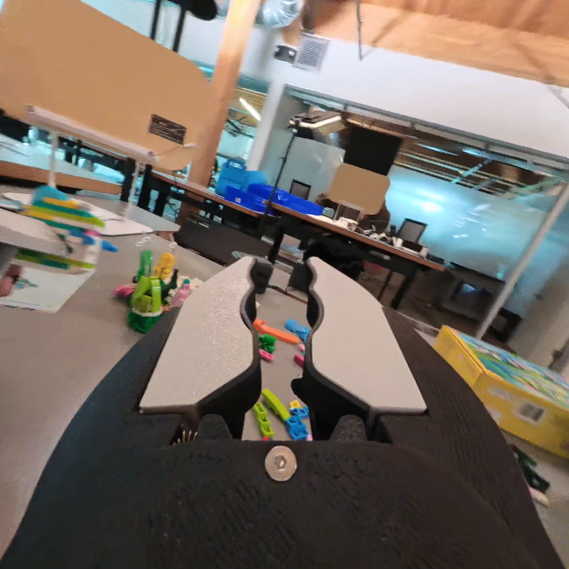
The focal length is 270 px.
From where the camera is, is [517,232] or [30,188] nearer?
[30,188]

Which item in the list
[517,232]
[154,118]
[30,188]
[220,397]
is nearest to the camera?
[220,397]

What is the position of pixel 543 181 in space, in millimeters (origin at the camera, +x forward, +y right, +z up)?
(3161, 3061, 1230)

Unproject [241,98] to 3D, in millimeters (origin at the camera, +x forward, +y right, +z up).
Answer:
(4069, -669, 2888)

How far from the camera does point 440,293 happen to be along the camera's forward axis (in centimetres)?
373.6

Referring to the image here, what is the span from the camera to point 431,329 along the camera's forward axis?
11.927ft

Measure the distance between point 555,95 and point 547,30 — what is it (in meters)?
0.634

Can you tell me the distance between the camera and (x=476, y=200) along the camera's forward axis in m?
3.359

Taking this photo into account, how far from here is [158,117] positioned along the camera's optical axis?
54.4 centimetres

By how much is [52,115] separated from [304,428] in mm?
637

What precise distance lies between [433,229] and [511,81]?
1.772 metres

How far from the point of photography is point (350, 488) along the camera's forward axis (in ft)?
0.157

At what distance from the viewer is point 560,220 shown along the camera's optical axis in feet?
10.878

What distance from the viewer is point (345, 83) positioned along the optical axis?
3477 millimetres

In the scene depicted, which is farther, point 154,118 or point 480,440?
point 154,118

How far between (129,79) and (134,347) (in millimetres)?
660

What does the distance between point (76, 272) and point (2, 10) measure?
0.632 m

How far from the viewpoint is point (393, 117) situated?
3.467m

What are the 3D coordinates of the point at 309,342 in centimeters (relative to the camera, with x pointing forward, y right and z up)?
(8.1, 0.8, -1.7)

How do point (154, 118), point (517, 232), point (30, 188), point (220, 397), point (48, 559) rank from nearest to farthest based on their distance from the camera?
point (48, 559) → point (220, 397) → point (154, 118) → point (30, 188) → point (517, 232)

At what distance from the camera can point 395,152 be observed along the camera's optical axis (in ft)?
4.783

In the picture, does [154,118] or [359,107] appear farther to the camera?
[359,107]

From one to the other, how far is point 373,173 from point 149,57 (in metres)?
1.340
